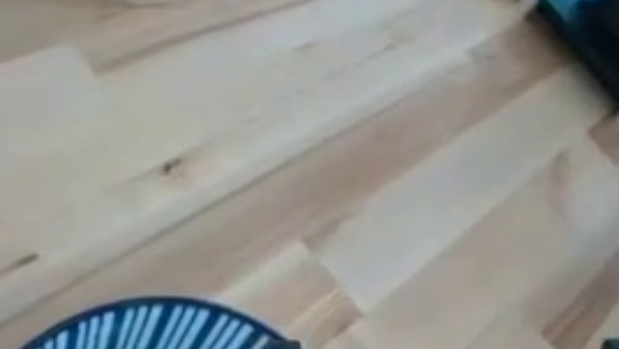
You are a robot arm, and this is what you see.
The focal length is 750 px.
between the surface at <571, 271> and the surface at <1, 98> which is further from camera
the surface at <571, 271>

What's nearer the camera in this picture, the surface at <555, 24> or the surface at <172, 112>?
the surface at <172, 112>

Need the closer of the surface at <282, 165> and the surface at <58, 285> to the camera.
the surface at <58, 285>

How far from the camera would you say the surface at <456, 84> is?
469mm

